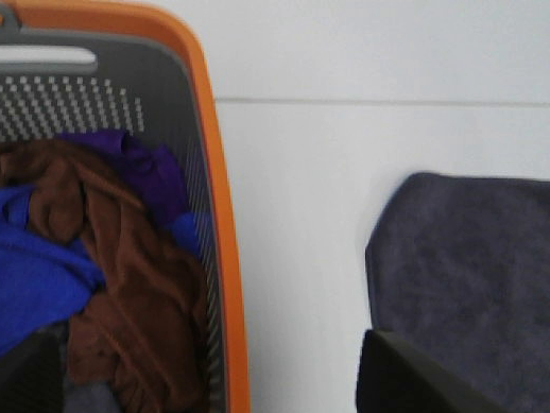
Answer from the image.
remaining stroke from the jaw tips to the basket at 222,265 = 14.9 cm
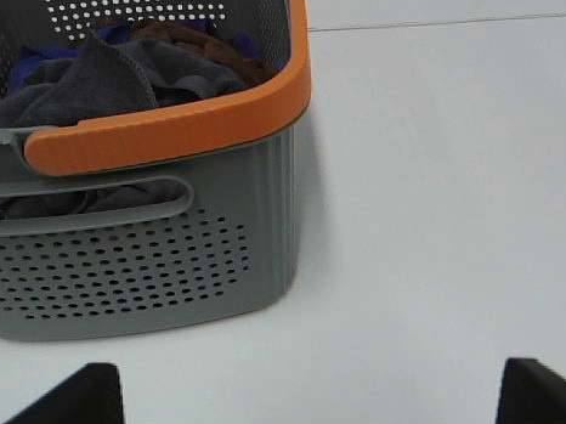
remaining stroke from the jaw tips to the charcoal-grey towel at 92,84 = 34.8 cm
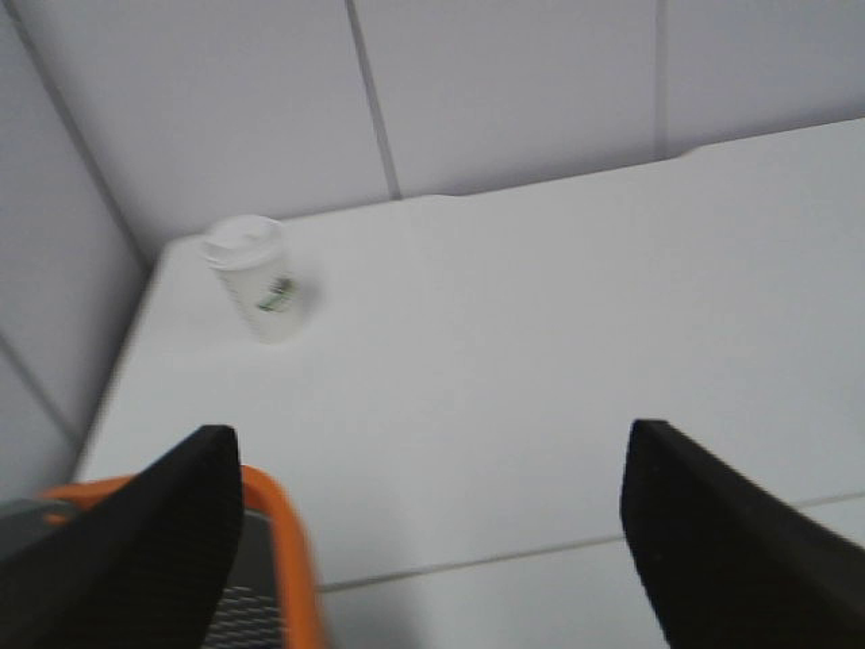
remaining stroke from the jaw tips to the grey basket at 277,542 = 13.7 cm
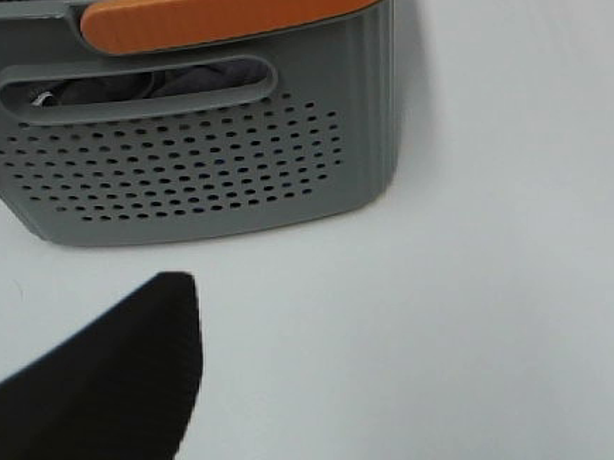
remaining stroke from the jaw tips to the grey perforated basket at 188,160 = 23.4 cm
